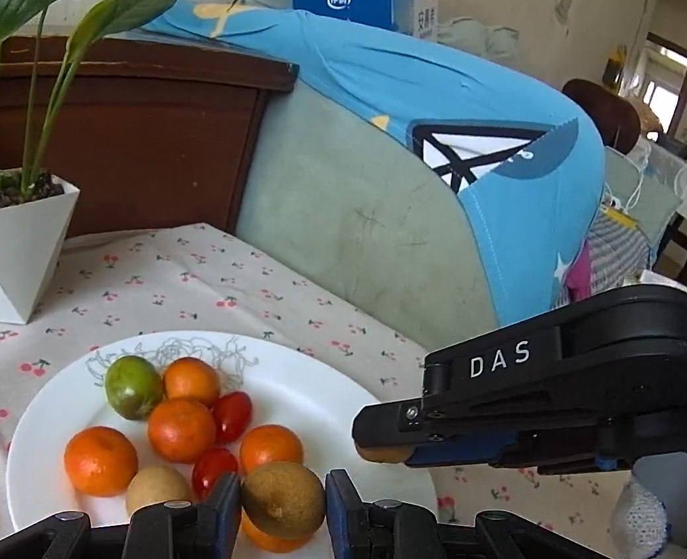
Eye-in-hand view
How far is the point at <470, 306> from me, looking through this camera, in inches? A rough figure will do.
Around 15 in.
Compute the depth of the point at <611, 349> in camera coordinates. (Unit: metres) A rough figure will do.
It's roughly 0.10 m from the lens.
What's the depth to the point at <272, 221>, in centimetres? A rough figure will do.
That's 51 cm.
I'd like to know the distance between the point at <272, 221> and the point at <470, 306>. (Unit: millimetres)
224 mm
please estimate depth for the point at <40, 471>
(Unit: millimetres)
Around 168 mm.
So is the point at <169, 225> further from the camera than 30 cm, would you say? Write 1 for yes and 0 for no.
1
